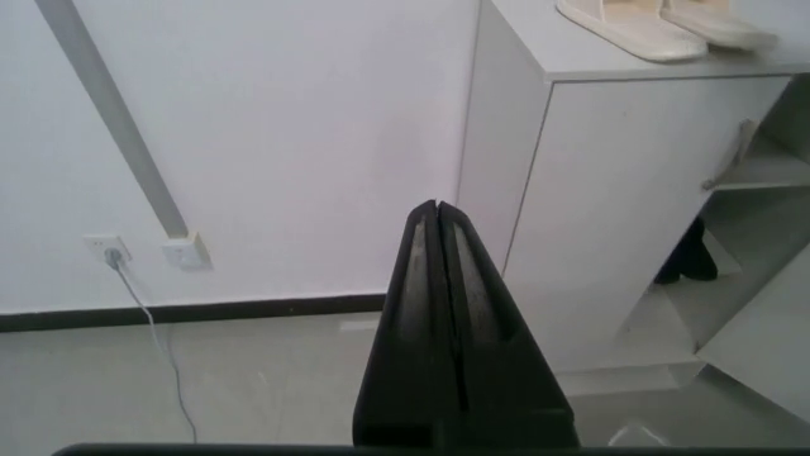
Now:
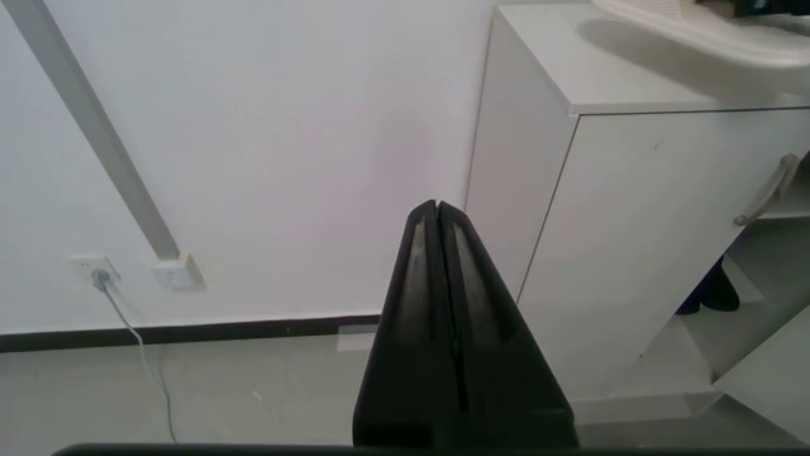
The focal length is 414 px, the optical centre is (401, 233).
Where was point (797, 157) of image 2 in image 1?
[754, 123]
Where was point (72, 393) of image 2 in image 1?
[87, 369]
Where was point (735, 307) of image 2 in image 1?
[713, 277]
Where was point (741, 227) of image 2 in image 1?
[708, 191]
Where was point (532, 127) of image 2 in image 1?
[515, 100]
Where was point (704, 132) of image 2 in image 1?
[667, 99]
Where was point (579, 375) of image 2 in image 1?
[567, 343]
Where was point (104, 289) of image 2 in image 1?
[116, 267]
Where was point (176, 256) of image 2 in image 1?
[185, 235]
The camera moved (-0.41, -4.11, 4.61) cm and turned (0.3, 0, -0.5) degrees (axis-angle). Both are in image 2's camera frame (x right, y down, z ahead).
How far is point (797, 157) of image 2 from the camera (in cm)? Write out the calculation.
Same point in image 1: (754, 123)
Lens distortion: too large to triangulate
Estimated depth ≈ 42.9 cm
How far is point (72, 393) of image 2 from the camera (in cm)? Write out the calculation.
Same point in image 1: (87, 369)
Lens distortion: small
With the camera's turn undone = (87, 369) rotated by (-0.3, 0, 0.5) degrees = (85, 369)
Parallax in y = 369 - 393 = -24 px
Pixels from centre = 369 - 233 = 136 px
Depth = (focal length × move down - pixels from centre × move ahead) / parallax = (414 × (-4.11) - 136 × 4.61) / (-24) = (-1701.54 - 626.96) / (-24) = -2328.5 / (-24) = 97.0 cm
